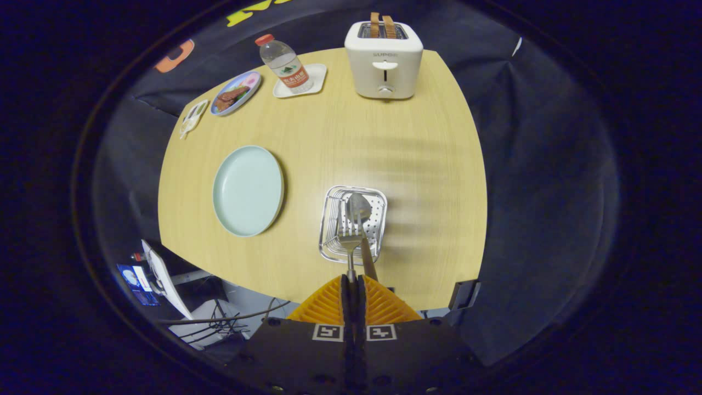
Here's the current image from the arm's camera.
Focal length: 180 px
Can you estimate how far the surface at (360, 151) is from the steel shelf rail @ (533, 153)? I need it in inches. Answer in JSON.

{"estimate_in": null}

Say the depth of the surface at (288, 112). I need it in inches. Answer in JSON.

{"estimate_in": 13.7}

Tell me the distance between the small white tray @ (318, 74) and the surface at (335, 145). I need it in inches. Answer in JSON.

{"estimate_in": 10.6}

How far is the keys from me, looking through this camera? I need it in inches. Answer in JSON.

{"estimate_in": null}

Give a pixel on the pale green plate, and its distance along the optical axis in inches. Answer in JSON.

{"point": [248, 190], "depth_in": 13.2}

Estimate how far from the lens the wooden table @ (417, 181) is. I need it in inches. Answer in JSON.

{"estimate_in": 12.0}

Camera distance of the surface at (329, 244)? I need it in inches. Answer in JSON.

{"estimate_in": 12.3}

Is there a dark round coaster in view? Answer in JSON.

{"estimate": false}

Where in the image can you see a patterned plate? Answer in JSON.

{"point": [236, 92]}

